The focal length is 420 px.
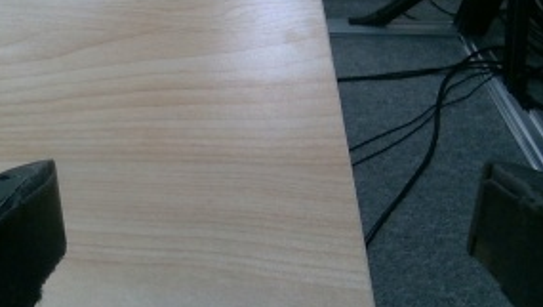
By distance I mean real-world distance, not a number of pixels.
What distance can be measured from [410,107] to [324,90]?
1032 millimetres

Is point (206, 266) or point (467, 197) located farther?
point (467, 197)

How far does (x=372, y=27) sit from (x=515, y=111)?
49.3cm

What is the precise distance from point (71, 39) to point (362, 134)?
94.2 cm

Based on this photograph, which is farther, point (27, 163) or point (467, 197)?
point (467, 197)

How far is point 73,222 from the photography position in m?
0.132

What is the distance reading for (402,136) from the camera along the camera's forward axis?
42.51 inches

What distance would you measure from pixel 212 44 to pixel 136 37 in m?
0.039

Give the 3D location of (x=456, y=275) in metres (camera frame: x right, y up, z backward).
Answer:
(0.356, -0.237, -0.841)

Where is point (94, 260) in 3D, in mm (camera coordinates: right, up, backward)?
(-55, -33, -124)

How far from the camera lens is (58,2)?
218 mm

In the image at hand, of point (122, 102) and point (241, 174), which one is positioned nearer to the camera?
point (241, 174)

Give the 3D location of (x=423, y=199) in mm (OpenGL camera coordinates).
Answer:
(335, -101, -956)

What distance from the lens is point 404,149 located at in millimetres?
1052

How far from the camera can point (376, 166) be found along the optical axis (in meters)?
1.013

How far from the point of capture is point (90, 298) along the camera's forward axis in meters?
0.116

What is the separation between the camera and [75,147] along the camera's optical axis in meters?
0.152

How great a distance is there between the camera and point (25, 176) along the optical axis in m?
0.075

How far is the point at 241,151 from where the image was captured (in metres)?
0.157

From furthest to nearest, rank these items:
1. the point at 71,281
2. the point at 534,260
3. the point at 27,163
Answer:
the point at 27,163
the point at 71,281
the point at 534,260

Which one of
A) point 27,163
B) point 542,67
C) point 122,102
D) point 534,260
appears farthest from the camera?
point 542,67

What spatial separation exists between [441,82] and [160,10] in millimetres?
1142

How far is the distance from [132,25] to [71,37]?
0.031 m
